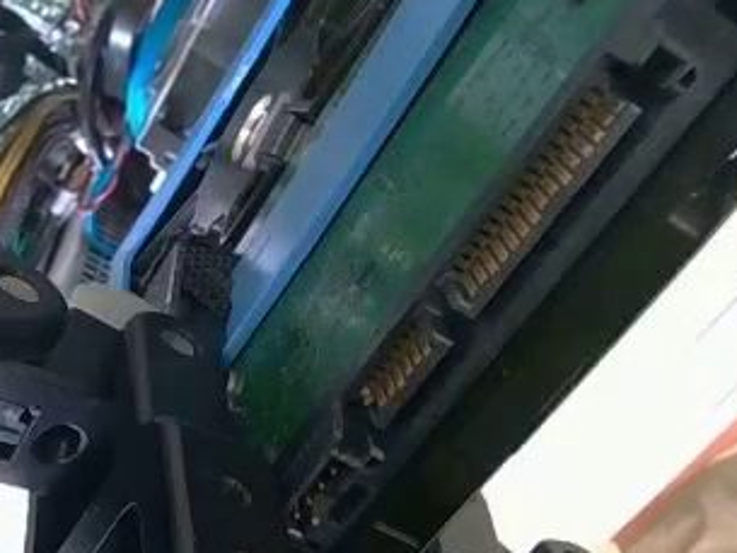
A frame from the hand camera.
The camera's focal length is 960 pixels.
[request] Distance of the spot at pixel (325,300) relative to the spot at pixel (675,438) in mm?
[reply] About 467 mm
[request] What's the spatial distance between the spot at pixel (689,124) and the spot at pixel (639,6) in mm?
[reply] About 12 mm
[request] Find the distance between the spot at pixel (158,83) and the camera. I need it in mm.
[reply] About 291 mm
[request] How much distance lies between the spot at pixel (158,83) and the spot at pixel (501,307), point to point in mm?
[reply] About 217 mm
